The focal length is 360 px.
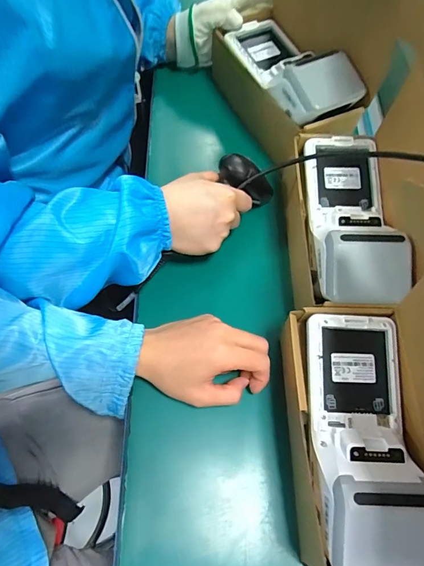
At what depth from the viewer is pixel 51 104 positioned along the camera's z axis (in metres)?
0.39

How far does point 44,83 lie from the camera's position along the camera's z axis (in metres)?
0.36

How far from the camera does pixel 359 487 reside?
0.835ft

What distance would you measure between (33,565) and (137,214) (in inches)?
13.86

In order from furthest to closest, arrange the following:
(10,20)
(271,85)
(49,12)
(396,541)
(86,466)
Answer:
(271,85) > (86,466) > (49,12) > (10,20) > (396,541)

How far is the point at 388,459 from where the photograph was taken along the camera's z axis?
0.28 metres

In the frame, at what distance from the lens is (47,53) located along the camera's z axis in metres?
0.34

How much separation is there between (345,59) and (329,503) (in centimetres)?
46.3

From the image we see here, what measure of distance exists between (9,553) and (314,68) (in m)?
0.60

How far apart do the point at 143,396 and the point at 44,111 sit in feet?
1.03

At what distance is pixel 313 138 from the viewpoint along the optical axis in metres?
0.43

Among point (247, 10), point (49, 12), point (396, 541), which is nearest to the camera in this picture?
point (396, 541)

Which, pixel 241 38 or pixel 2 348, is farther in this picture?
pixel 241 38

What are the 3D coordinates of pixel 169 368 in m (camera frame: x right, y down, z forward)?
(-0.040, 0.081, 0.328)

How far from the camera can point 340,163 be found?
43.5cm

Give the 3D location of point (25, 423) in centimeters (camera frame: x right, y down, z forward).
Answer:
(-22.2, 16.8, 40.4)

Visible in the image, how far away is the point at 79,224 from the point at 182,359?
16.3 centimetres

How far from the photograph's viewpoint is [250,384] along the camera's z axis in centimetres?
35.8

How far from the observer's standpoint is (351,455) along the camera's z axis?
277mm

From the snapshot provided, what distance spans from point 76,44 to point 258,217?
10.46 inches

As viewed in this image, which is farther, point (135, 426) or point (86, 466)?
point (86, 466)

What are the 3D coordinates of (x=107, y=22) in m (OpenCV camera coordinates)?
(-0.111, -0.269, 0.405)

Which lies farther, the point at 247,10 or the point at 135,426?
the point at 247,10
